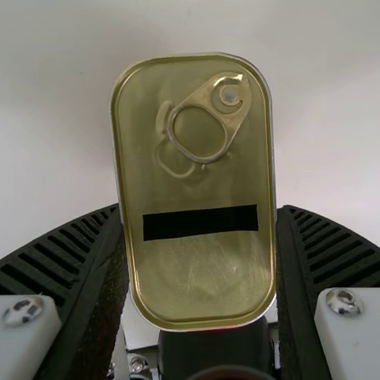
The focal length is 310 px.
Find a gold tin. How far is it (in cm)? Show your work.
Pixel: (197, 181)
Edges: (186, 55), (207, 329)
Size in pixels = √((207 − 186)² + (329 − 55)²) = 275 px
Physical size ≈ 10.0 cm
Distance from the camera = focal length × physical size ÷ size in pixels = 310 × 10.0 ÷ 275 = 11.3 cm
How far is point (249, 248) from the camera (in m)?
0.12
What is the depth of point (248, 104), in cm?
10.9
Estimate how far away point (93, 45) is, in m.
0.21
